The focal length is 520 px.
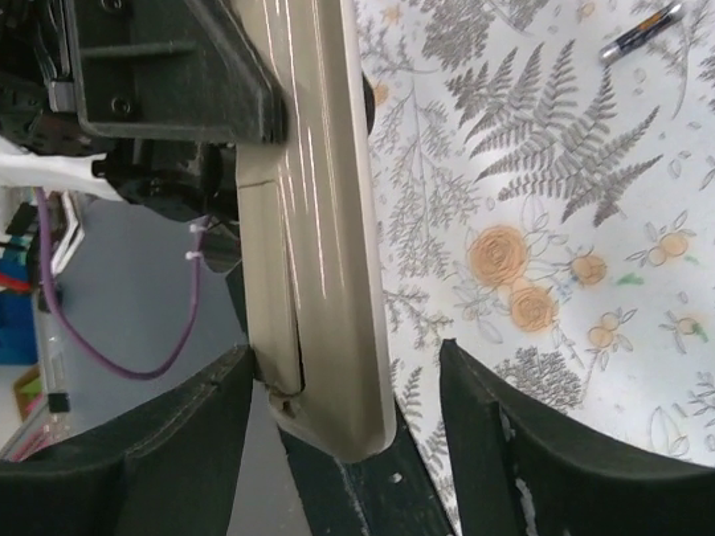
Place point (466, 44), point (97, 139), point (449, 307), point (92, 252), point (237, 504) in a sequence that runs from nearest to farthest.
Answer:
point (97, 139)
point (449, 307)
point (466, 44)
point (237, 504)
point (92, 252)

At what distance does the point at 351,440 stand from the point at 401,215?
27.2 cm

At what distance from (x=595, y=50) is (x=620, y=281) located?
0.462ft

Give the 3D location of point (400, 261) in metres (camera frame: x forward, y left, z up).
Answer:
(0.384, -0.031, 0.005)

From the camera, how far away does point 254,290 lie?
5.81 inches

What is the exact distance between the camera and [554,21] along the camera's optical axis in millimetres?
336

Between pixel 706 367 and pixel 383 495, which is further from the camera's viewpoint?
pixel 383 495

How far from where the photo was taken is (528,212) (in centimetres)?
32.6

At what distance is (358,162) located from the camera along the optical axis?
0.127m

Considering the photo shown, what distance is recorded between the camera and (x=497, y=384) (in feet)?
0.362

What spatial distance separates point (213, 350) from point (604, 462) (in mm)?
479

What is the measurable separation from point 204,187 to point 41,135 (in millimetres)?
132

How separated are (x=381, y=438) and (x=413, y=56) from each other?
0.343 m

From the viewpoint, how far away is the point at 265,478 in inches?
17.26

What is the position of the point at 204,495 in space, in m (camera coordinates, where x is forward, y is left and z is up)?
(0.095, 0.029, -0.043)

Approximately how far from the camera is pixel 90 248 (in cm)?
73.4

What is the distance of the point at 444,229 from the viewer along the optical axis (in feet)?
1.193

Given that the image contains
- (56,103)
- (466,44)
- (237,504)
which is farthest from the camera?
(237,504)

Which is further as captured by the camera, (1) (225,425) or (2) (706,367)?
(2) (706,367)

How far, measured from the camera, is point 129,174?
37.1 cm

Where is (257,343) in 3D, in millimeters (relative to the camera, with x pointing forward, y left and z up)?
(150, 29, -22)

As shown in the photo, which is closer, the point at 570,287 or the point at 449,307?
the point at 570,287

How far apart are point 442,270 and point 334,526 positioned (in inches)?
8.22
